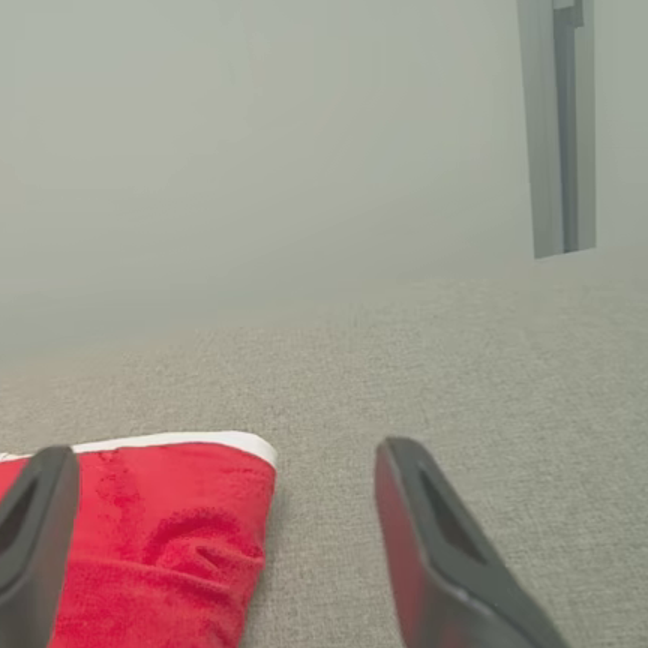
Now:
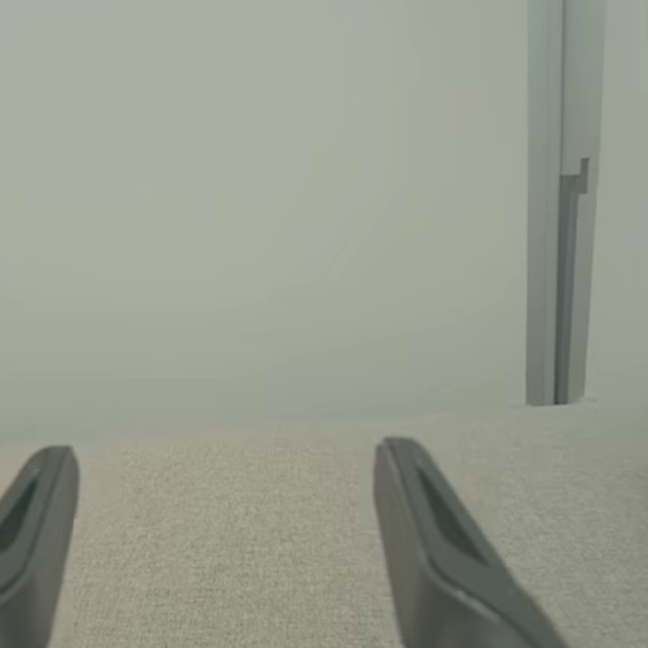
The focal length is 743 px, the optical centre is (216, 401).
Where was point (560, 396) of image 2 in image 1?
[570, 241]
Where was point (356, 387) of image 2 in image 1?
[356, 268]
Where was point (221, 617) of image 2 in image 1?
hidden
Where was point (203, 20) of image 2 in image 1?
out of view
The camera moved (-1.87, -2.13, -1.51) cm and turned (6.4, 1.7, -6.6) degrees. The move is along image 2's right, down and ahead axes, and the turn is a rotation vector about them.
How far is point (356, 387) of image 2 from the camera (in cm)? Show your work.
In image 1: (356, 268)
Lens distortion: small
With the camera's turn undone = (356, 268) rotated by (-6.4, -1.7, 6.6) degrees = (341, 368)
Shift in y = 368 - 387 = -19 px
Pixels from centre = 368 - 401 = -33 px
Depth = (focal length * move down - pixels from centre * move ahead) / shift = (743 * (-2.13) - (-33) * (-1.51)) / (-19) = (-1582.59 - 49.83) / (-19) = -1632.42 / (-19) = 85.9 cm
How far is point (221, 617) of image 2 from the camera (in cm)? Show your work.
In image 1: hidden, so can't triangulate
Depth: about 33.5 cm
